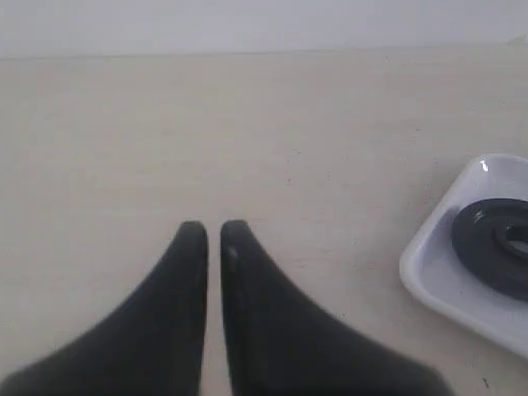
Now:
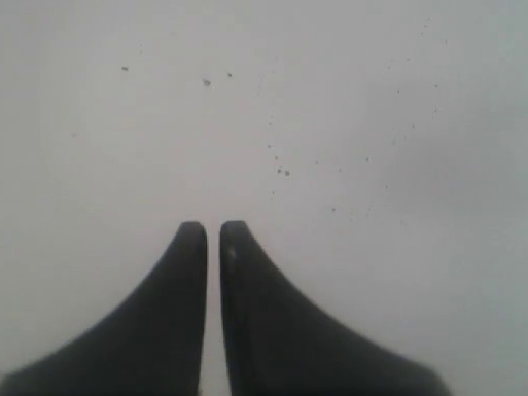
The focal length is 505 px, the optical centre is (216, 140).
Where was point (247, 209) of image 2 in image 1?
out of view
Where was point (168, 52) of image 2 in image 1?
out of view
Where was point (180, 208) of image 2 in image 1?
out of view
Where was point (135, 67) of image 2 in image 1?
out of view
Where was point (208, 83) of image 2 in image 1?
out of view
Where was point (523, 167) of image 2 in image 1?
out of view
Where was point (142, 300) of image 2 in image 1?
on the gripper
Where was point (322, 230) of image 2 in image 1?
out of view
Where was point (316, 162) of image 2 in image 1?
out of view
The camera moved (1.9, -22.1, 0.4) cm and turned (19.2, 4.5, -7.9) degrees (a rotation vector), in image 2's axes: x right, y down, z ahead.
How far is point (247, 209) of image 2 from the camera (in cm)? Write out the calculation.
In image 1: out of view, so can't triangulate
Depth ≈ 59.4 cm
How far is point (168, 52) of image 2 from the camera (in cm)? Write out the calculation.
In image 1: out of view, so can't triangulate
Depth ≈ 54.6 cm
